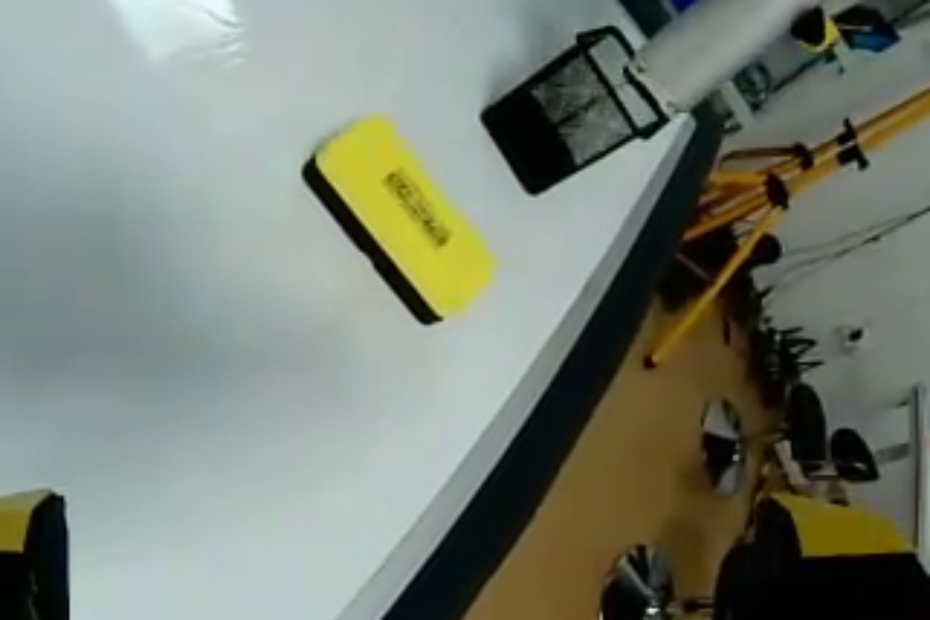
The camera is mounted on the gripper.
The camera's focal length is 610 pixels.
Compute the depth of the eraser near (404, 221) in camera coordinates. Approximately 31.1 cm.
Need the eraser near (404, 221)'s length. Maybe 11.0 cm.
